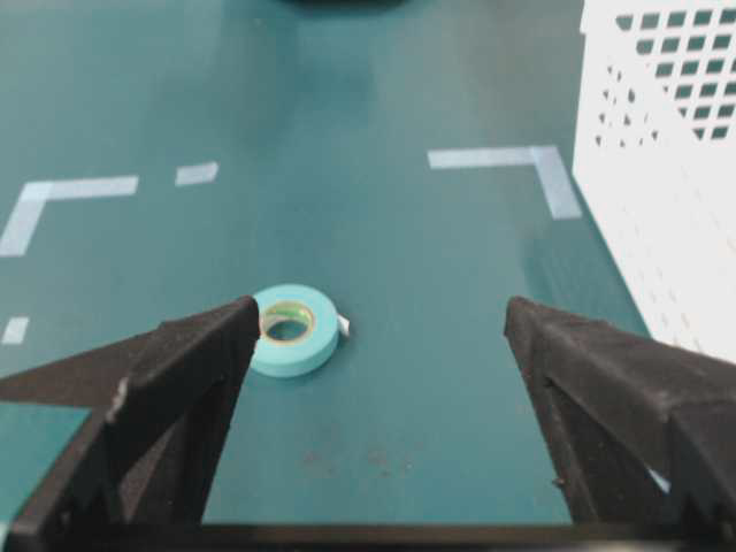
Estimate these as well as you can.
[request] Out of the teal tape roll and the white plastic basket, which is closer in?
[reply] white plastic basket
